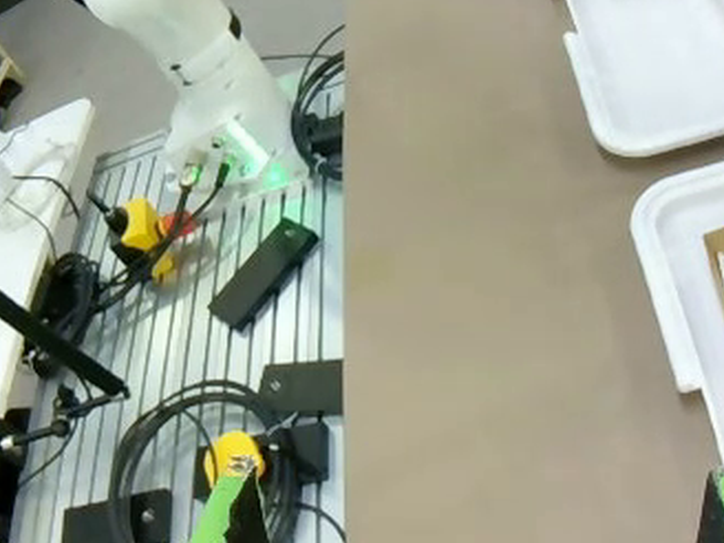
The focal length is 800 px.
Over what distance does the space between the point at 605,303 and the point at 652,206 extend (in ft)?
0.273

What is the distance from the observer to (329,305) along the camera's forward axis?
2.938 ft

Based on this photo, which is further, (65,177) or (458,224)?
(65,177)

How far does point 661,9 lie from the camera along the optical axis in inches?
28.93

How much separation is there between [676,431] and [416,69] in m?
0.494

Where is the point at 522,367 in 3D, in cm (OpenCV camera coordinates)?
(11.8, 7.1, 58.2)

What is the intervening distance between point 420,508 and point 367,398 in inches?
4.18

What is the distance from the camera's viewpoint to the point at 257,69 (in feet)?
3.361

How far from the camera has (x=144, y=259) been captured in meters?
1.011

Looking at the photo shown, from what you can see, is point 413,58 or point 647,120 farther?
point 413,58

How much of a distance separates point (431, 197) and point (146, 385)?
0.446 m

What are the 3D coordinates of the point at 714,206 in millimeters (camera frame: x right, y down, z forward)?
(268, -50, 569)

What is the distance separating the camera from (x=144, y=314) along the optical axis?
1020 mm

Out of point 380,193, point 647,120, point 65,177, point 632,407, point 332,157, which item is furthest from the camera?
point 65,177

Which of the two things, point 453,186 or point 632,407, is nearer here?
point 632,407

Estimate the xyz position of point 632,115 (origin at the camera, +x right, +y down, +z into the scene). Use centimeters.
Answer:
(23.6, -13.8, 66.7)

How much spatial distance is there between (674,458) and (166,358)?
643 millimetres

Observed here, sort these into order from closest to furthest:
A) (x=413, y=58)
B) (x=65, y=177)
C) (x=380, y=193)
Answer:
1. (x=380, y=193)
2. (x=413, y=58)
3. (x=65, y=177)

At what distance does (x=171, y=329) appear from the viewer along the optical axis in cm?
98.4

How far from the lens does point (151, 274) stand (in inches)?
40.51

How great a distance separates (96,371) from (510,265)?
1.459ft

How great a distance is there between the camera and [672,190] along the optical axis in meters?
0.580

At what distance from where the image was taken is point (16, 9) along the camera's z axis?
4.316m
